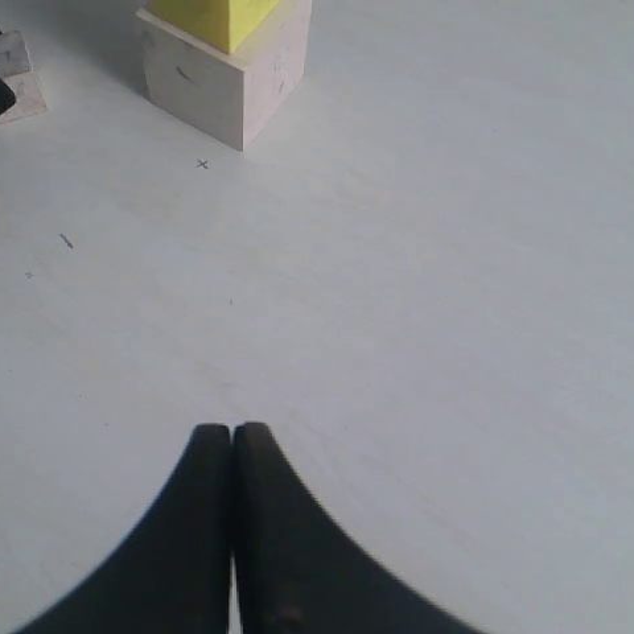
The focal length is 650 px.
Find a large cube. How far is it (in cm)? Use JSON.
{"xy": [227, 95], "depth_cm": 41.1}
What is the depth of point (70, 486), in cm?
36.5
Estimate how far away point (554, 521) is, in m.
0.350
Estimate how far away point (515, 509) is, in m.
0.353
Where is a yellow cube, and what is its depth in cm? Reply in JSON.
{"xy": [221, 23], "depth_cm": 36.8}
